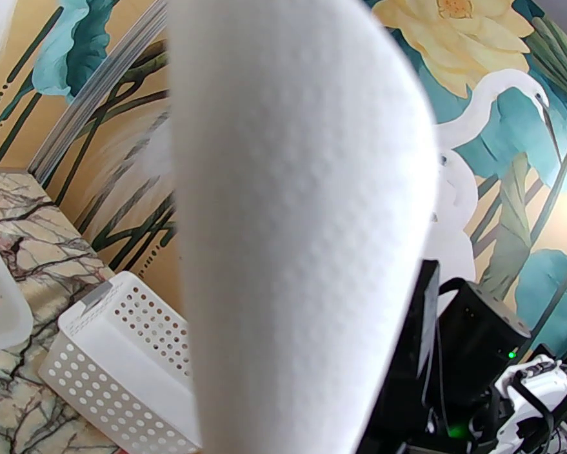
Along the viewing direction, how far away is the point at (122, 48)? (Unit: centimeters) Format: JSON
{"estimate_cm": 71.5}
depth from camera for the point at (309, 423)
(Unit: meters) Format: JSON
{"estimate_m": 0.046}
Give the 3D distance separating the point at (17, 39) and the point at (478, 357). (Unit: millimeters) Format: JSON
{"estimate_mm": 673}
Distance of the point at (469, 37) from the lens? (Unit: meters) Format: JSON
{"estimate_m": 0.668}
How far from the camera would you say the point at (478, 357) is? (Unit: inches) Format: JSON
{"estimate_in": 8.6}
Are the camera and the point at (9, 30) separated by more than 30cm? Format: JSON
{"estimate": true}
